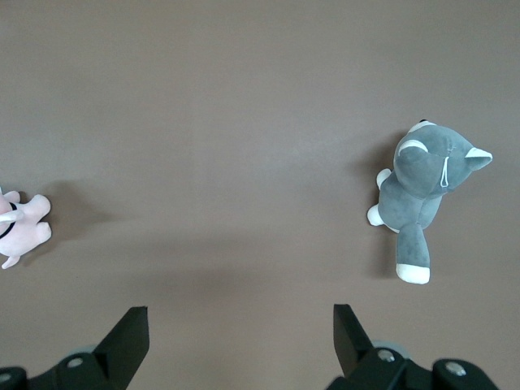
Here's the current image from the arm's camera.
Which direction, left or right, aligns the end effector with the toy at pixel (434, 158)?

right

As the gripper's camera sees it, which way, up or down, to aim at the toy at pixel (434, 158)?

up

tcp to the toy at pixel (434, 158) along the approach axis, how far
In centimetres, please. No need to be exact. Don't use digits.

thirty-one centimetres

